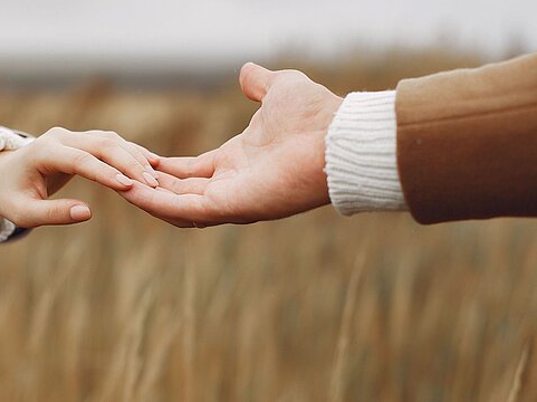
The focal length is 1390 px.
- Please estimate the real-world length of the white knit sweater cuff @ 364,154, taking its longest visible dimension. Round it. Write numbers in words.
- Ten centimetres.
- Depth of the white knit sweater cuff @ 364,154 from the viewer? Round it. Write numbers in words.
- One hundred eleven centimetres.
